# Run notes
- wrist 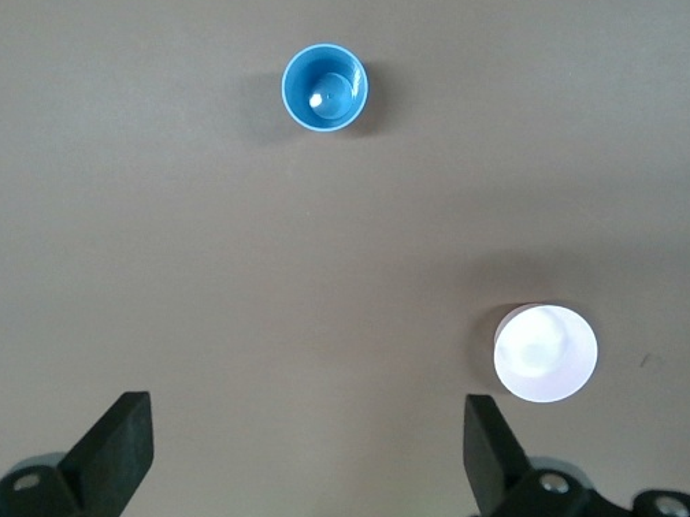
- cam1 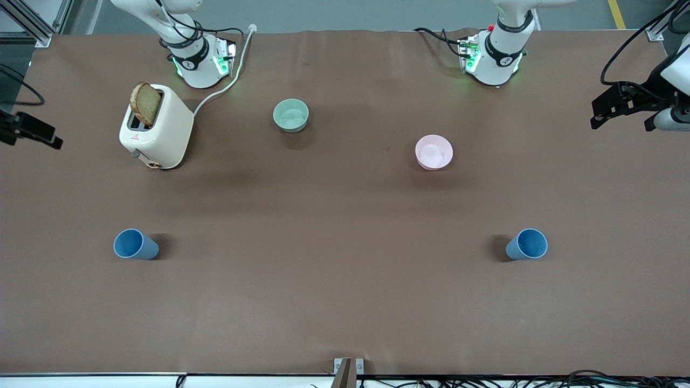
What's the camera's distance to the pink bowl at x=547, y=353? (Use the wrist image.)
64.4 cm
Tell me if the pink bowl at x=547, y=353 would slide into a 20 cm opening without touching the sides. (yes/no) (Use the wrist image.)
yes
